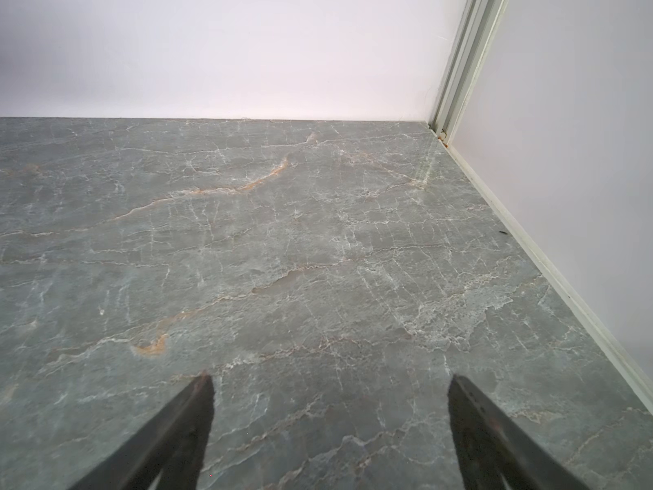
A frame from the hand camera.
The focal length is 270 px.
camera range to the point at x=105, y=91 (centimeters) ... 35
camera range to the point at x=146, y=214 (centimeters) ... 26
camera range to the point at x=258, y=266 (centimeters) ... 23
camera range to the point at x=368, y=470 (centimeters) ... 15
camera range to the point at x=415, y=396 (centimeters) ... 17
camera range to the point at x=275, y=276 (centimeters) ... 22
